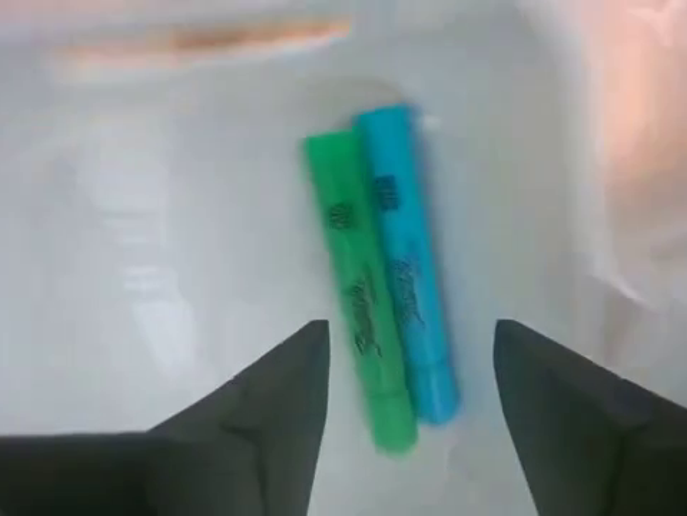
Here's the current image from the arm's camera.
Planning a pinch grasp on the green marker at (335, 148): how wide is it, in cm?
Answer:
The green marker at (335, 148): about 1.6 cm.
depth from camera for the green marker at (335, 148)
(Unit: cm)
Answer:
That's 14.6 cm.
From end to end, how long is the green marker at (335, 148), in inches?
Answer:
4.7 in.
